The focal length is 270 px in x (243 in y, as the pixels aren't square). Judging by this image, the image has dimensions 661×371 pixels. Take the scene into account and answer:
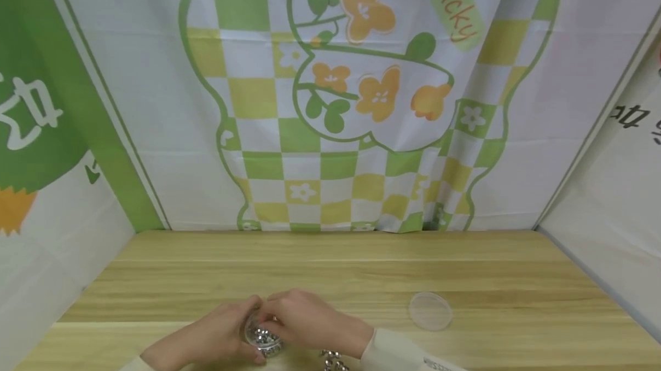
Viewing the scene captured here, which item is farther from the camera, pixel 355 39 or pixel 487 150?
pixel 487 150

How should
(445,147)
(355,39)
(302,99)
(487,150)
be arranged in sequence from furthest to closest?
1. (445,147)
2. (487,150)
3. (302,99)
4. (355,39)

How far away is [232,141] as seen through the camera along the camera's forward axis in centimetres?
48.5

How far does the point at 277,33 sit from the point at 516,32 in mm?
374

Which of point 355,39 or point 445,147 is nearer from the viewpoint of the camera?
point 355,39

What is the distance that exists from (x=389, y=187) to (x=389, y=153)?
85 mm

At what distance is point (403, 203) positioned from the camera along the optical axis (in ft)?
1.968

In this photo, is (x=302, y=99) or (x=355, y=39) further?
(x=302, y=99)

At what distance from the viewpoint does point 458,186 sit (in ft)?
1.944

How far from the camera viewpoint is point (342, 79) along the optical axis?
0.435 metres

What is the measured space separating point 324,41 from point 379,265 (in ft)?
1.538

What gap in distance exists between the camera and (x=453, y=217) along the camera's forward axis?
64.2cm

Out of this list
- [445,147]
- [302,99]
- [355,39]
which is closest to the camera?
[355,39]

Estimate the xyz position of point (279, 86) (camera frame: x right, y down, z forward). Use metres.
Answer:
(-0.084, -0.180, 0.440)

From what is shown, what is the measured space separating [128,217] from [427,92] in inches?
28.18

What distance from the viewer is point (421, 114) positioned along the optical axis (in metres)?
0.472

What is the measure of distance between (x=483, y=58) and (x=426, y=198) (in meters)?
0.330

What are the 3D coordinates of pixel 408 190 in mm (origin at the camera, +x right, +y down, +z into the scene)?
(169, 13, 580)

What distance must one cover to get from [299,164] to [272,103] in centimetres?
13.4

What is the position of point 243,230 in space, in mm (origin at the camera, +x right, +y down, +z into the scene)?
(-215, 124, 665)

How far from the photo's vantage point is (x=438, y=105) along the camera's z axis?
45.9cm

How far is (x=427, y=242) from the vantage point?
63.1 centimetres

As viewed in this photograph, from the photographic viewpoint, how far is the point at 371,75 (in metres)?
0.427
